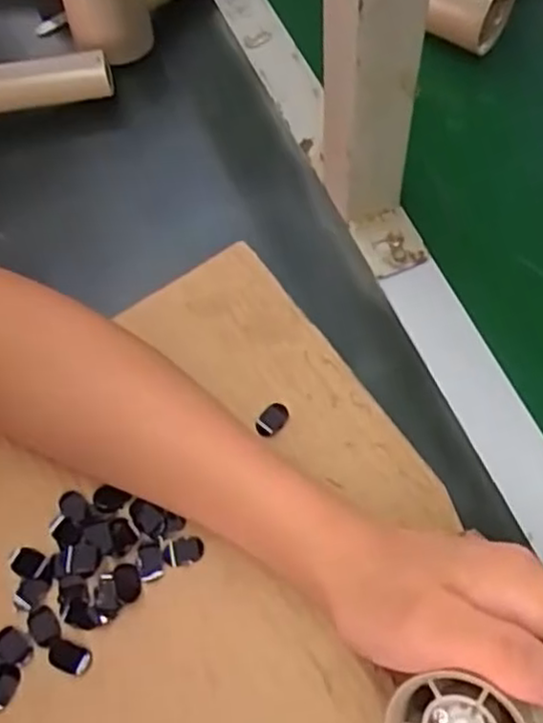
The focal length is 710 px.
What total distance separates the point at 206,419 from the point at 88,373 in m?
0.060

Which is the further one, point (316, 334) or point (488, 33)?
point (488, 33)

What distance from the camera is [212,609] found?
364mm

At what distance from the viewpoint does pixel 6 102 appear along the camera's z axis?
19.18 inches

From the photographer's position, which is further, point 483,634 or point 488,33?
point 488,33

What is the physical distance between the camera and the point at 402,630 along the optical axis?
0.869 ft

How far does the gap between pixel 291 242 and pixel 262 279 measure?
4.9 cm

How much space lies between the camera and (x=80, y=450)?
357 millimetres

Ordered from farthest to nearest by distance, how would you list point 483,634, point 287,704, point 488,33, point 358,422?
point 488,33 → point 358,422 → point 287,704 → point 483,634

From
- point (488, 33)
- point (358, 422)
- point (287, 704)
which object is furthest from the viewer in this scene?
point (488, 33)

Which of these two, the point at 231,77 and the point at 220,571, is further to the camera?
the point at 231,77

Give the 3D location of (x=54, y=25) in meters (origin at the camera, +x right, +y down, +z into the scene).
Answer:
(-0.166, -0.260, 0.560)

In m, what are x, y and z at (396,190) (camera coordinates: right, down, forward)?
(0.078, -0.107, 0.435)

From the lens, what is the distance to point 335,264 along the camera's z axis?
1.470 feet

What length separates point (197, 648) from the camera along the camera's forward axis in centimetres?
35.7

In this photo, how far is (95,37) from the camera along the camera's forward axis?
1.695 ft

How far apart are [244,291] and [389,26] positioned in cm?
17.5

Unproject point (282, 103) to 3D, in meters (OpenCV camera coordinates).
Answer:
(0.009, -0.186, 0.508)

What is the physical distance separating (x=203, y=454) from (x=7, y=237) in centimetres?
23.3

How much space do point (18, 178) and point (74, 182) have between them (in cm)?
3.8

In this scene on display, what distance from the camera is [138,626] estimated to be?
0.362m

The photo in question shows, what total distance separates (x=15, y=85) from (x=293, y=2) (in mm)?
513

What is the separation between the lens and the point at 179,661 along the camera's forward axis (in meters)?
0.355
